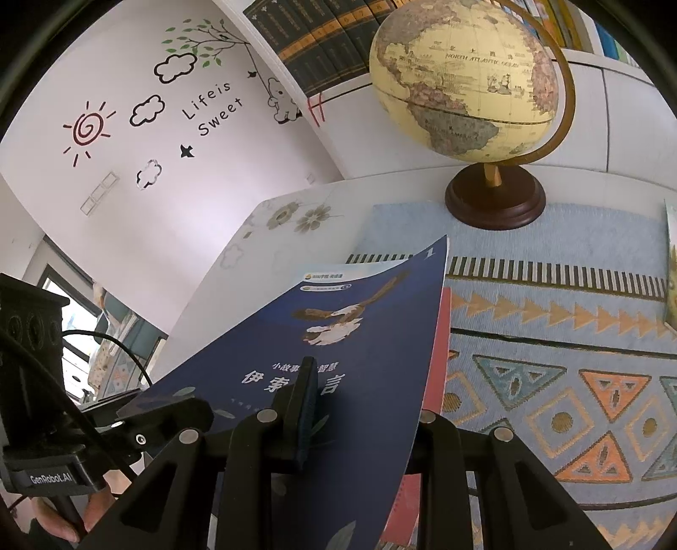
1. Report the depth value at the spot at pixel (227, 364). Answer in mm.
162 millimeters
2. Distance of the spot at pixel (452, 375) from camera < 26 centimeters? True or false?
true
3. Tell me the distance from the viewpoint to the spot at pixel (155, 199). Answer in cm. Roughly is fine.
102 centimeters
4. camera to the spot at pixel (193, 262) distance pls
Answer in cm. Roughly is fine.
127 centimeters
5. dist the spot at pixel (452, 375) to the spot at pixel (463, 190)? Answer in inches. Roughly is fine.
9 inches
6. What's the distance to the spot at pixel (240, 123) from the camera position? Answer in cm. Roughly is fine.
129 centimeters
